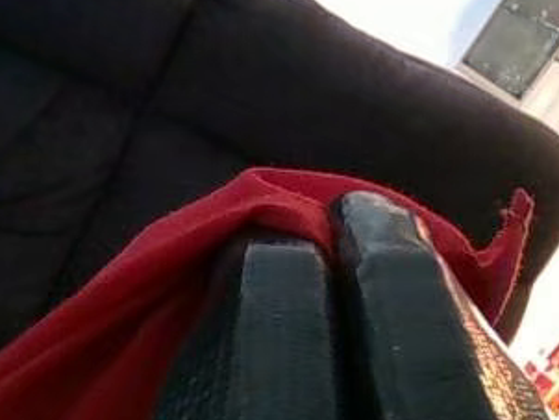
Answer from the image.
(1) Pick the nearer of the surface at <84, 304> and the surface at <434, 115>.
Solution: the surface at <84, 304>
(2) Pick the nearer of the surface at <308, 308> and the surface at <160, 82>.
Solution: the surface at <308, 308>
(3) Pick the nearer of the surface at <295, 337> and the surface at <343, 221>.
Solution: the surface at <295, 337>
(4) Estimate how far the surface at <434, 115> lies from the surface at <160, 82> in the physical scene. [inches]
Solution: 13 inches
